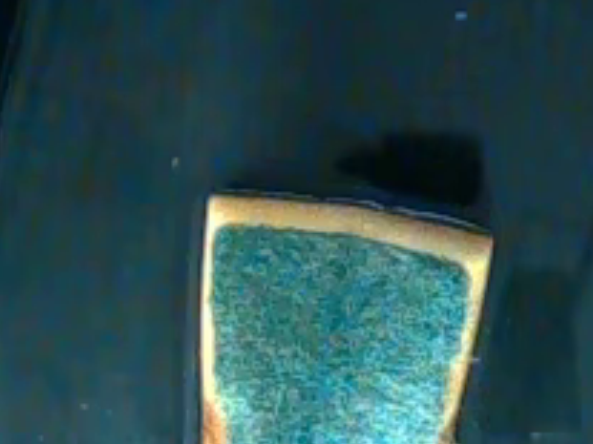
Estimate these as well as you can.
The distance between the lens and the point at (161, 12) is 20 cm.
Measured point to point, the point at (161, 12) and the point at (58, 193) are 4 cm apart.
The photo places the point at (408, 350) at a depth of 17 cm.
